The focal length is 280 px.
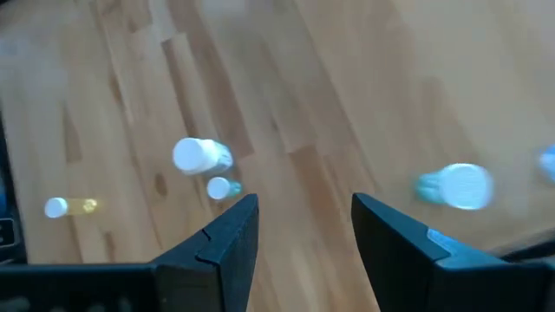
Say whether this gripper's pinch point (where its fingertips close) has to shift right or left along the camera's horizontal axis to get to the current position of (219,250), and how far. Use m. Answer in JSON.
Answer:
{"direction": "left", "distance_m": 0.025}

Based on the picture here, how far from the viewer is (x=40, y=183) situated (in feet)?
1.488

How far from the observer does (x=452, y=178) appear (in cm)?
16.3

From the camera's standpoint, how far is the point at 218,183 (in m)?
0.342

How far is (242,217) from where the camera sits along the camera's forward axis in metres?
0.082

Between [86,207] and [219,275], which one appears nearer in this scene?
[219,275]

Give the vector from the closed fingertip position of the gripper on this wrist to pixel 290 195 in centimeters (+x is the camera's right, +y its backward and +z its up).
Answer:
(0.0, -27.8, -3.4)

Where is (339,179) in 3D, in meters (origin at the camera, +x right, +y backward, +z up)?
(0.077, -0.379, -0.030)

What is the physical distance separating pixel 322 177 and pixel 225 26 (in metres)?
0.276

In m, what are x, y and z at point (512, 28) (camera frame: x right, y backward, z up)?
(0.186, -0.226, 0.104)

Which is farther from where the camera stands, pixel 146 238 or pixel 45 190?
pixel 45 190

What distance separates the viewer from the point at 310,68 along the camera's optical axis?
1.327 ft

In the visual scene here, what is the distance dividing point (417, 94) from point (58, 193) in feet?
1.731

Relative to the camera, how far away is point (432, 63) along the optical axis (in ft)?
0.764

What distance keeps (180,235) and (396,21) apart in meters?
0.374

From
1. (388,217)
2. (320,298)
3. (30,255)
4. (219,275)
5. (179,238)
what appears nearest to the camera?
(219,275)

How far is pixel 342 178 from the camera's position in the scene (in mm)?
379

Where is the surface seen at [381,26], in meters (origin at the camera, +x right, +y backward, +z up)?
(0.086, -0.244, 0.114)

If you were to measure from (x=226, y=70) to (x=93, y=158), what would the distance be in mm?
255

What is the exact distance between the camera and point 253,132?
40.6cm

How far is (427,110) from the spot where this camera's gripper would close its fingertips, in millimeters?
171

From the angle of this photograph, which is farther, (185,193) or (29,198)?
(29,198)

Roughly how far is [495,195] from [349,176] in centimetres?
18.1

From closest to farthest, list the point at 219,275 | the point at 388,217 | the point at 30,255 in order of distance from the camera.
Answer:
the point at 219,275, the point at 388,217, the point at 30,255

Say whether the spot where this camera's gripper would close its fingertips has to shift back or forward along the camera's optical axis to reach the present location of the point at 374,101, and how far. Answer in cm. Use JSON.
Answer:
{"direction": "forward", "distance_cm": 12.8}

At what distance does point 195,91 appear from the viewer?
0.429m

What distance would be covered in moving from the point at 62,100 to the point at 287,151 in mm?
394
